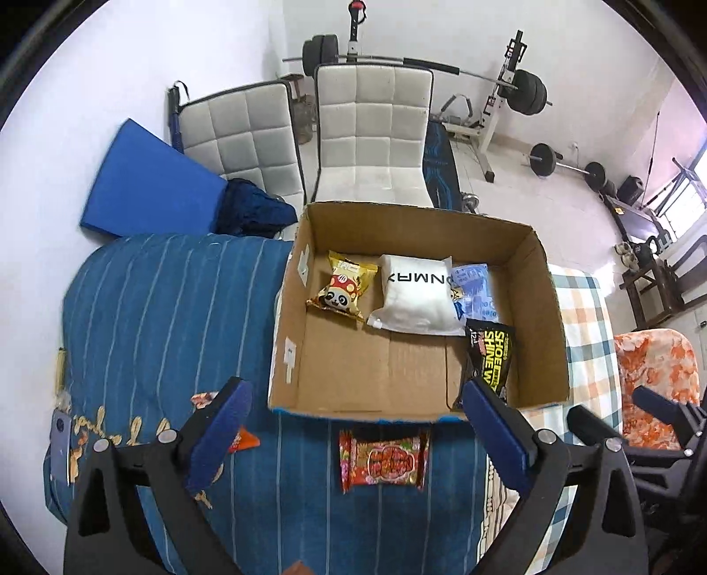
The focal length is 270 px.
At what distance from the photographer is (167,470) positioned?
0.164ft

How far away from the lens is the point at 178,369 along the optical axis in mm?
333

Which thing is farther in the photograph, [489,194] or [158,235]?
[489,194]

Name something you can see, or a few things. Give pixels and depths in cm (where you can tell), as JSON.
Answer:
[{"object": "blue striped cover", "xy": [168, 310], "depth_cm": 36.4}, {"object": "light blue pack", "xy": [475, 294], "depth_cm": 35.2}, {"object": "small orange packet", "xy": [241, 438]}, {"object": "white pouch", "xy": [418, 294], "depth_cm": 33.7}, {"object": "open cardboard box", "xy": [283, 336], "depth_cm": 27.8}, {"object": "red snack pack", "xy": [382, 460], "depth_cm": 28.5}]

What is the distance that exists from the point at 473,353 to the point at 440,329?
0.186 ft

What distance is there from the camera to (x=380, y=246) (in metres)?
0.401

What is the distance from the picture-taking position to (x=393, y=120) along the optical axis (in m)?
0.793

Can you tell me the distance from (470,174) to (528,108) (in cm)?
65.1

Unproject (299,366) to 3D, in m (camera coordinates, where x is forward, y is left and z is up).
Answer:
(0.349, 0.074, -0.088)

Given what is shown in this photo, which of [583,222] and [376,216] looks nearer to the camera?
[376,216]

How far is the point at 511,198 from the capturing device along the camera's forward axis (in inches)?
59.55

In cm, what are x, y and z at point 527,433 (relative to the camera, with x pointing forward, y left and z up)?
(6.9, -5.7, -4.4)

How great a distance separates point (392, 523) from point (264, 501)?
0.172 m

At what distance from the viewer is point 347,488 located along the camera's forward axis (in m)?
0.280

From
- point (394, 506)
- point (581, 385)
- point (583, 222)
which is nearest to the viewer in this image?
point (394, 506)

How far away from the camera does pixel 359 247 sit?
406 mm

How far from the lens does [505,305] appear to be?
388 mm

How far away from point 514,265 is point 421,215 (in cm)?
18.4
